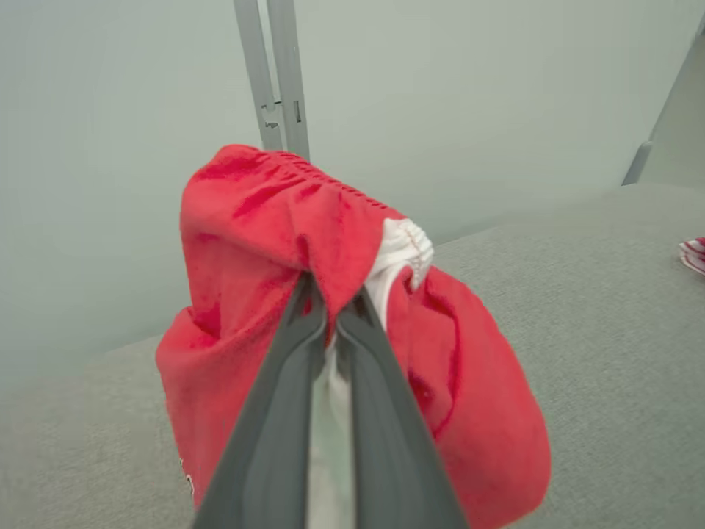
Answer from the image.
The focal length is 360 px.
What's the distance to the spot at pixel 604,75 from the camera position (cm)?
It's about 81.1 cm away.
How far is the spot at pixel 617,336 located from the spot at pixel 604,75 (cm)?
Around 72.5 cm.
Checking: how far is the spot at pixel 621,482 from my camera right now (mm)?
It's roughly 273 mm from the lens.
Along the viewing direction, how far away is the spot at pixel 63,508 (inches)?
It's 10.0 in away.
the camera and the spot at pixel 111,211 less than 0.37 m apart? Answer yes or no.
no
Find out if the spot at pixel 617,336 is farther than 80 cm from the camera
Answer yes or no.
no
